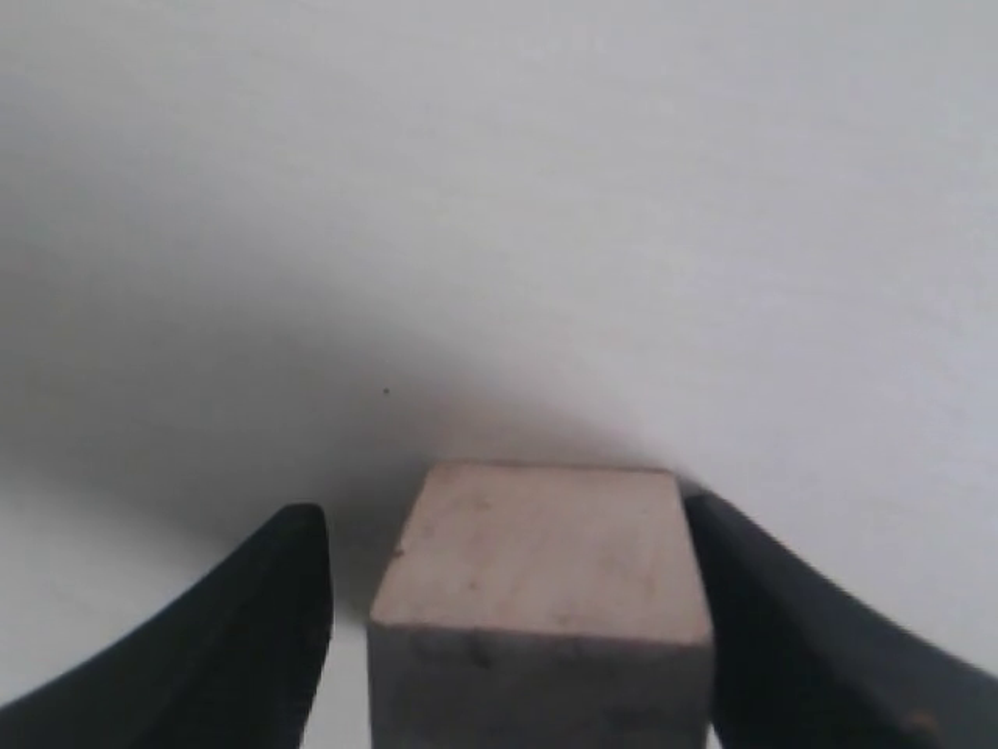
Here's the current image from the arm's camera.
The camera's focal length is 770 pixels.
Question: I'd like the distance from the camera to the medium grainy wood cube.
[1] 12.8 centimetres [2] 8.7 centimetres
Answer: 2

Question: distance left right from fingers to the medium grainy wood cube?
Answer: right 0.3 centimetres

